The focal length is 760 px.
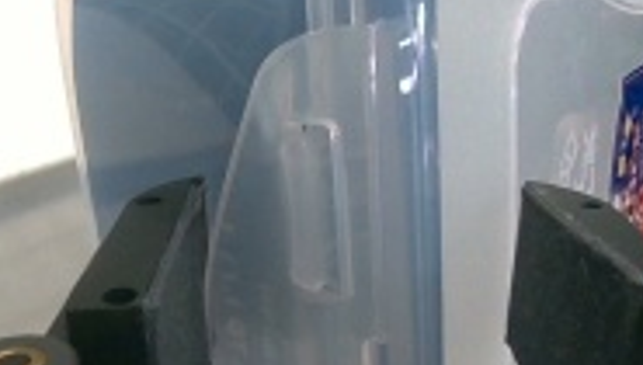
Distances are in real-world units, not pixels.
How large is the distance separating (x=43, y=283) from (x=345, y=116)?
31.0 centimetres

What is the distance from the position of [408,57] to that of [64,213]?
1.153 ft

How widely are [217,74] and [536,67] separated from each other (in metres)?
0.07

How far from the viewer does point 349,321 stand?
11.6cm

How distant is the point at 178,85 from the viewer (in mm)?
144

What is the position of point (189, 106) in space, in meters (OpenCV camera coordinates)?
(-0.025, -0.014, 0.143)

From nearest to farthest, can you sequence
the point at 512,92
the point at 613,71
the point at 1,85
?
the point at 512,92, the point at 613,71, the point at 1,85

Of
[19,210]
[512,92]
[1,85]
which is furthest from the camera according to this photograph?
[1,85]

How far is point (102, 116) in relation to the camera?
0.16m

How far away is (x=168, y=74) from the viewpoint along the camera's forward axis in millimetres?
145

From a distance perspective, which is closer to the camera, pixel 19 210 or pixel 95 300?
pixel 95 300

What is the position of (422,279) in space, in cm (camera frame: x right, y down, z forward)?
(1.4, 1.4, 10.8)

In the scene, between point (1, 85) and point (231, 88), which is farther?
point (1, 85)

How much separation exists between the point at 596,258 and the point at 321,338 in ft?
0.16

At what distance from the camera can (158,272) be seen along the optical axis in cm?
8.8

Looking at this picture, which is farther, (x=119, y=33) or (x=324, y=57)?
(x=119, y=33)

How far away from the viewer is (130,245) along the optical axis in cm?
9.6

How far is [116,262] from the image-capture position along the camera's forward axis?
9.1cm

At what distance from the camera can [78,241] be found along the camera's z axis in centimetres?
40.6

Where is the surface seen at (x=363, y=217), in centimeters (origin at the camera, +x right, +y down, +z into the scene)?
(0.6, 0.5, 10.9)

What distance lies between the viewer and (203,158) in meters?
0.14

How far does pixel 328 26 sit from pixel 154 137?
58 mm

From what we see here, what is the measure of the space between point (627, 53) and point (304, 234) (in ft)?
0.41
